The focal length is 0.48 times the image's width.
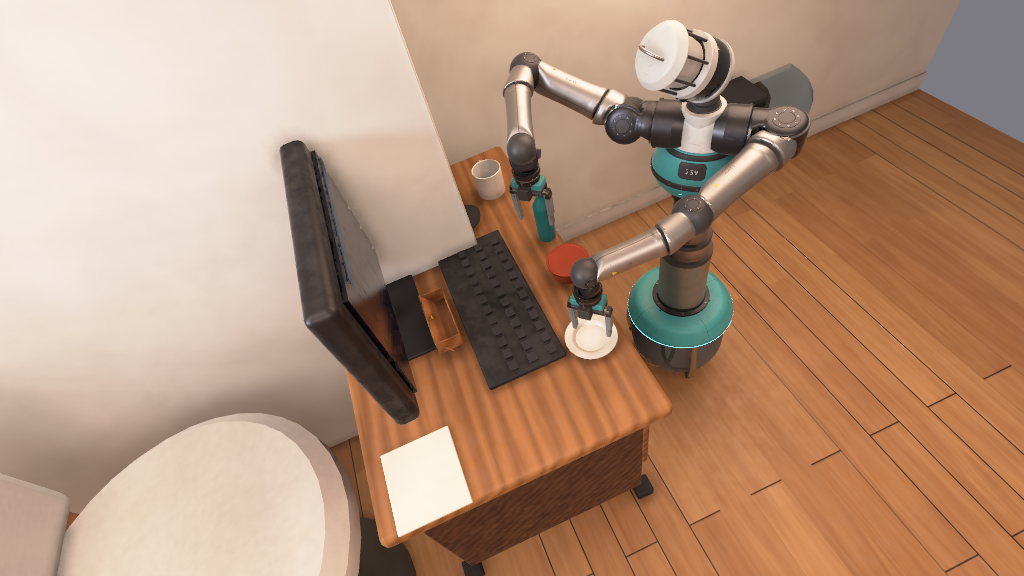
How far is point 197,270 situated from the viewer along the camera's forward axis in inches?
51.11

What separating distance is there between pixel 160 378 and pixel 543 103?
5.278ft

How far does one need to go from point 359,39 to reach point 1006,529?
2.274m

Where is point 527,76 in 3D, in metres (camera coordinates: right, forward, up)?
(0.038, 1.248, 0.524)

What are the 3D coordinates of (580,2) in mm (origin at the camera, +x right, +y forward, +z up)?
(237, 1740, 987)

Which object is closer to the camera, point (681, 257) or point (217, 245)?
point (217, 245)

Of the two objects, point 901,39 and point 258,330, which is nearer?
point 258,330

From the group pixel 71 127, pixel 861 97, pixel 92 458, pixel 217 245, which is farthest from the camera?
pixel 861 97

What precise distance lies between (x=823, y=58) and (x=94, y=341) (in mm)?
3016

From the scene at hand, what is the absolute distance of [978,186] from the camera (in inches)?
91.05

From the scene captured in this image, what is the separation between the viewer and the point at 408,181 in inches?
52.86

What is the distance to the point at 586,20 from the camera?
179.5 centimetres

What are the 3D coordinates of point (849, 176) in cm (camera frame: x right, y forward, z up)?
(167.1, 249.2, 55.2)

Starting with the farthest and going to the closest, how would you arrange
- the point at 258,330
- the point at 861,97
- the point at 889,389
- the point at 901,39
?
the point at 861,97, the point at 901,39, the point at 889,389, the point at 258,330

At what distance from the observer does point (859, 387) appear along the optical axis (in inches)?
73.76

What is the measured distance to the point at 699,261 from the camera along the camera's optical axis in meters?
1.547

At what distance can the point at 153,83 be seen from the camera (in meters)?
0.974

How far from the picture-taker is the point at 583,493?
1.579m

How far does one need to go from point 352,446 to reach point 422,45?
5.182 ft

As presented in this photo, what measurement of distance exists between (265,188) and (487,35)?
3.081 feet

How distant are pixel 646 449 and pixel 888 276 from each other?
4.523ft

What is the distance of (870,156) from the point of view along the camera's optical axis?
2.545 meters
